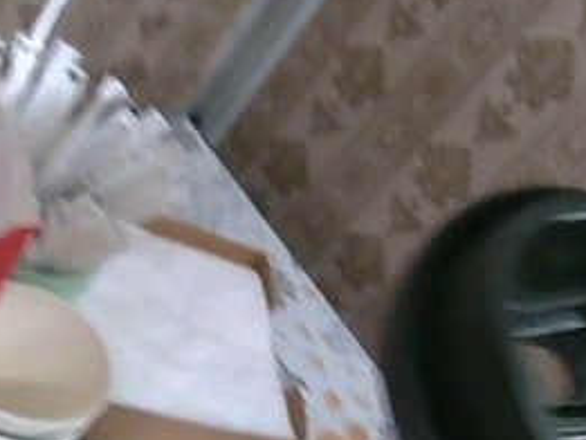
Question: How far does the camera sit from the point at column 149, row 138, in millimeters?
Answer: 525mm or so.

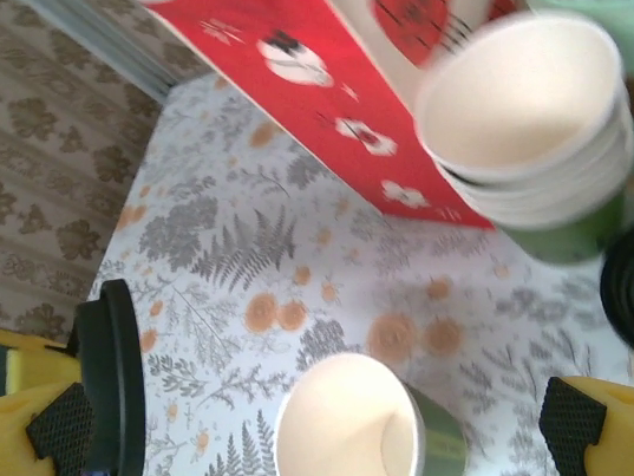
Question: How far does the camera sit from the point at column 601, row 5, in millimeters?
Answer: 200mm or so.

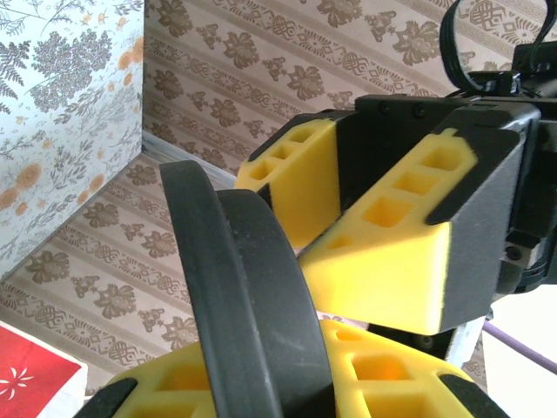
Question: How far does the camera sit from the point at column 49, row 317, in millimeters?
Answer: 561mm or so.

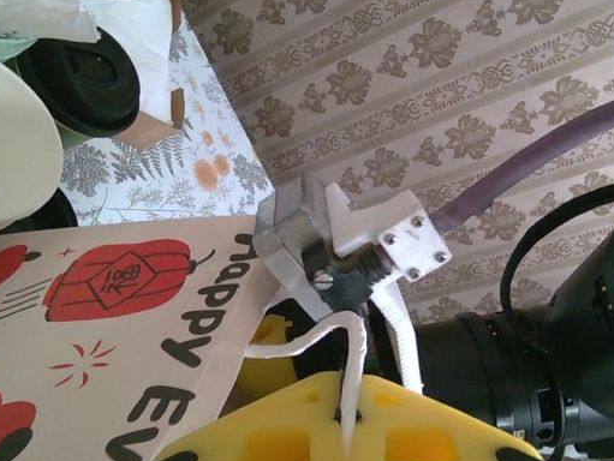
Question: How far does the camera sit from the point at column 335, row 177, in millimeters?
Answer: 765mm or so.

